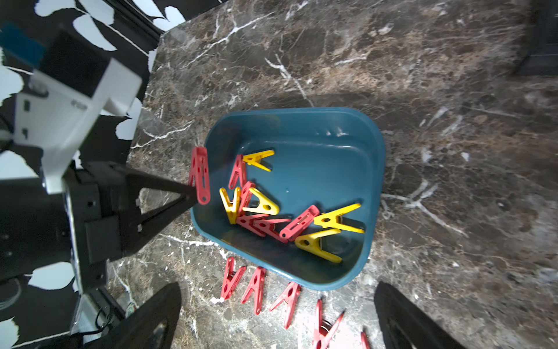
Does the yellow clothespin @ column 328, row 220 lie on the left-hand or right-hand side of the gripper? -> right
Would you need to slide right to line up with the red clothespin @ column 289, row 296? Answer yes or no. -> yes
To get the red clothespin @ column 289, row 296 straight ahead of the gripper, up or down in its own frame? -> down
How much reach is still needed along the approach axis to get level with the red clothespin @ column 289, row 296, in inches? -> roughly 4 inches
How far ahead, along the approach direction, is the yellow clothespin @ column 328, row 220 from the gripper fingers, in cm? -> roughly 13 centimetres
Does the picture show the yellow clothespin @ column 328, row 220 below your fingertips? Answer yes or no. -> no
